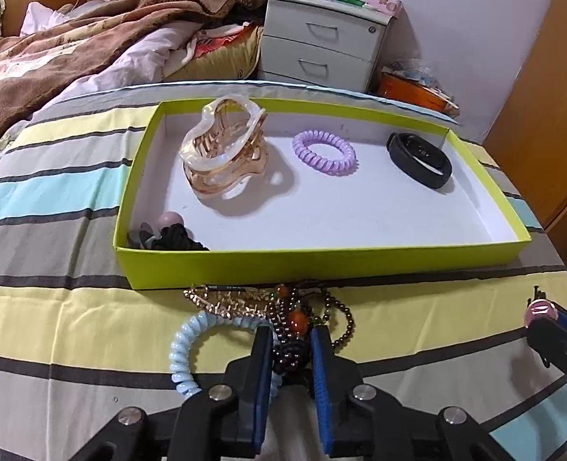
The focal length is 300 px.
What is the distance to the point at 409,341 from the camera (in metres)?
0.14

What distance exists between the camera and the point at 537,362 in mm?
139

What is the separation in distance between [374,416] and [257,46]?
1077 mm

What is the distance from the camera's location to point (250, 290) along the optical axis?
0.458ft

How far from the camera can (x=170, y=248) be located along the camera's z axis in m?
0.14

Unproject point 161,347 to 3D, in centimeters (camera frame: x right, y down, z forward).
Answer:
(-5.7, 5.3, 12.2)

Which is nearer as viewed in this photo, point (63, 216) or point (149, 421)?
point (149, 421)

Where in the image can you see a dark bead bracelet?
(289, 343)

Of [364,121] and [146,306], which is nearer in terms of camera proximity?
[146,306]

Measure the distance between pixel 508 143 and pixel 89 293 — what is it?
1.31 m

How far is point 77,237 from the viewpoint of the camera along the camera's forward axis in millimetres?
152

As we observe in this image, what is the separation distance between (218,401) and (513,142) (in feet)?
4.07

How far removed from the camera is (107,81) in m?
0.43

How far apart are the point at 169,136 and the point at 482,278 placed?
0.26 m

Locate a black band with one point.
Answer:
(418, 160)

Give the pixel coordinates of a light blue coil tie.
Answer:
(186, 355)

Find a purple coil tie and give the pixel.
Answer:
(323, 151)

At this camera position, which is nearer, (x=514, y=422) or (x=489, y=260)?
(x=514, y=422)

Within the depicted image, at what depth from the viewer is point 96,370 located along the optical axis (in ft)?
0.35

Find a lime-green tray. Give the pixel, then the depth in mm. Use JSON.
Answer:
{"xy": [319, 261], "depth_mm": 138}

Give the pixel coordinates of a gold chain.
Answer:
(232,303)

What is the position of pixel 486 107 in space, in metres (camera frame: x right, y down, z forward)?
(0.942, -0.606, 1.075)

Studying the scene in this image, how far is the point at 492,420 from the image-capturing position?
11.3 centimetres
